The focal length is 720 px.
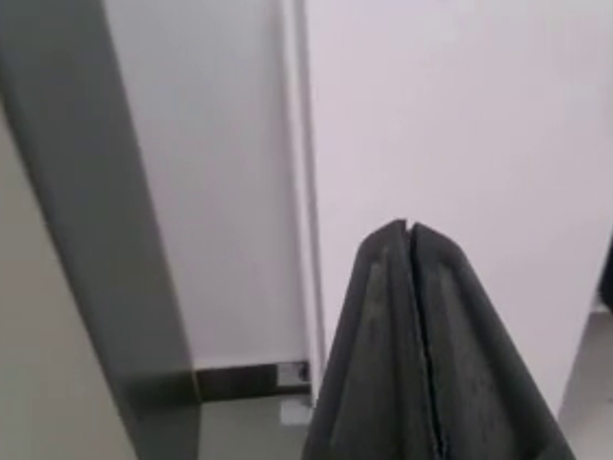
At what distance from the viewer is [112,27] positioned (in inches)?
26.78

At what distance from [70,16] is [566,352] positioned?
1.592 feet

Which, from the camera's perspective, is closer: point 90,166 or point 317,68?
point 317,68

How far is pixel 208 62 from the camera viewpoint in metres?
0.707

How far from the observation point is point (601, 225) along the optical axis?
52.4 centimetres

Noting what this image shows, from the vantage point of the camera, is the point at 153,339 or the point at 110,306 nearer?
the point at 110,306

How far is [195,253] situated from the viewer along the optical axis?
0.861 metres

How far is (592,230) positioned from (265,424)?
0.593m

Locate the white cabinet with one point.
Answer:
[474,136]

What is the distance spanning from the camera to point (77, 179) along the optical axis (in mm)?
535

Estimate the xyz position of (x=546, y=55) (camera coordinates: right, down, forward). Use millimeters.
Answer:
(142, -103, 428)

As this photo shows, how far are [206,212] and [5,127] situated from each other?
1.288 feet

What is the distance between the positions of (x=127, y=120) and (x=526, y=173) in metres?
0.404

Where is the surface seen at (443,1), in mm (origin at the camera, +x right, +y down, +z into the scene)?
(75, -125, 402)

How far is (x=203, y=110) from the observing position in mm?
741

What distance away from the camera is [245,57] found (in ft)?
2.317

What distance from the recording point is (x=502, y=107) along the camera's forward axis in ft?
1.474

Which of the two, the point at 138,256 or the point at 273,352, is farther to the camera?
the point at 273,352
